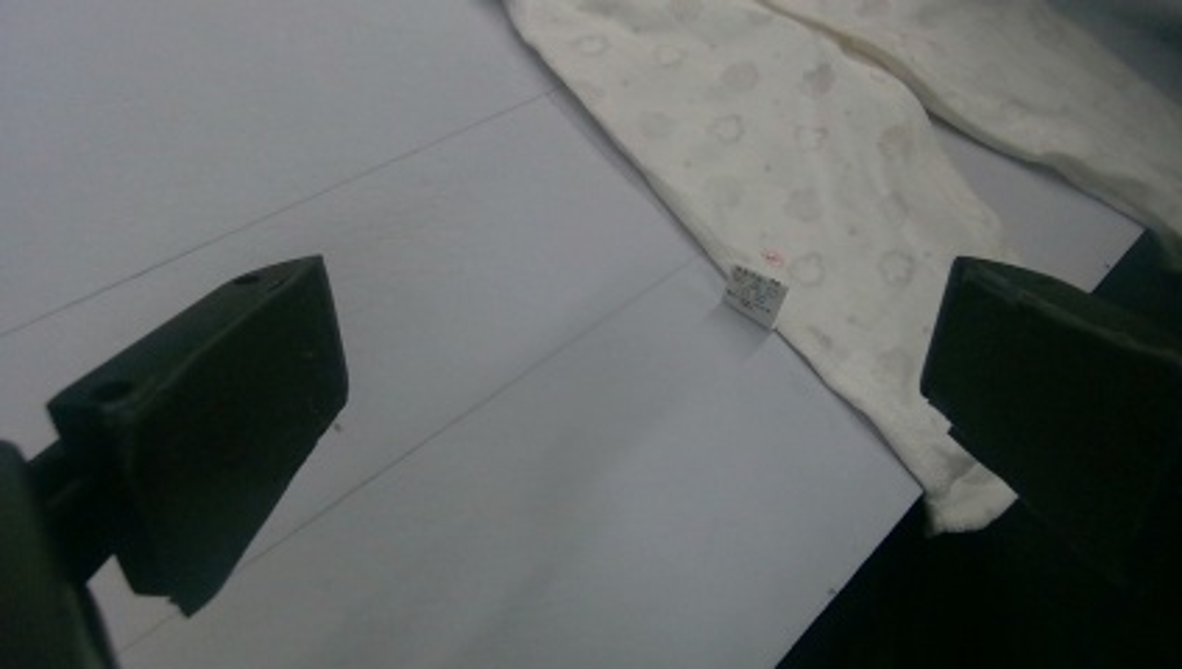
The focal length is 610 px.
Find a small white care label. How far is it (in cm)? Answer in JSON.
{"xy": [756, 294], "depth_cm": 19.8}
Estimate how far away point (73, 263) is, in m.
0.176
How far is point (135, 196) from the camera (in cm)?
18.9
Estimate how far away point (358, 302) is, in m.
0.187
